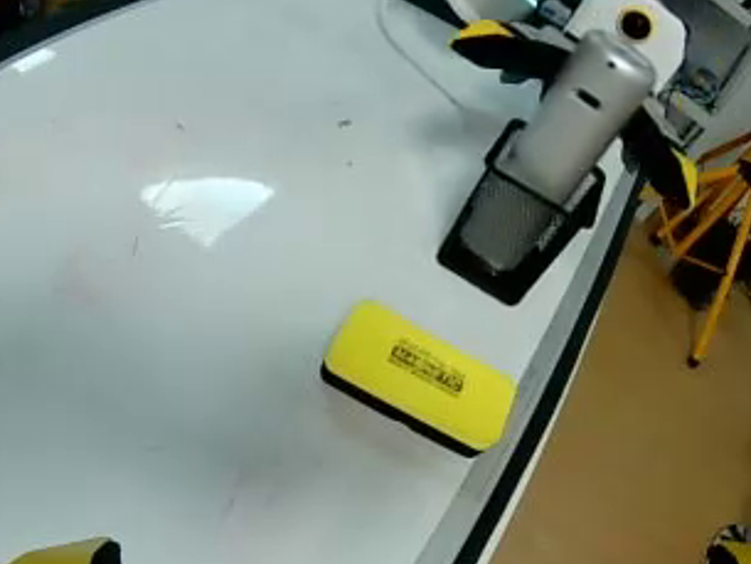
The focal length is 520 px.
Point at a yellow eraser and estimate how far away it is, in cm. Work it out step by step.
Pixel: (387, 363)
Endpoints: (335, 334), (504, 425)
Size in pixels = √((504 − 335)² + (425 − 334)²) = 192 px
True size ≈ 11.0 cm
Distance = focal length × true size / size in pixels = 520 × 11.0 / 192 = 29.8 cm
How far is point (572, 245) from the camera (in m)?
0.448
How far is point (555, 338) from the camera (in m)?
0.381
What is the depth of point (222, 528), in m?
0.238
